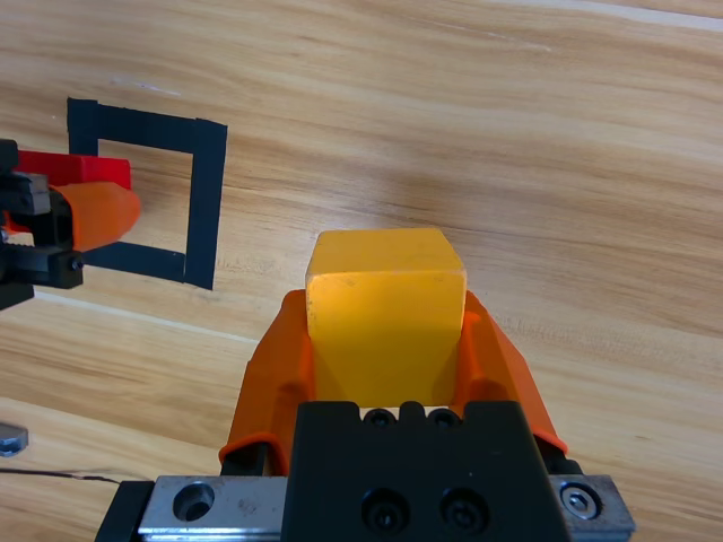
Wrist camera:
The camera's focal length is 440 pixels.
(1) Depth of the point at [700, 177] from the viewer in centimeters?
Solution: 23.1 cm
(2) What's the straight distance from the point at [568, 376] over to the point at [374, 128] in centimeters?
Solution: 18.9 cm
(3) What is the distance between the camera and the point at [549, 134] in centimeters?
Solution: 23.5 cm
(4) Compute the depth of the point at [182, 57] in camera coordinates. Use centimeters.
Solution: 25.0 cm
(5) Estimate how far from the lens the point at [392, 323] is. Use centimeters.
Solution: 11.8 cm
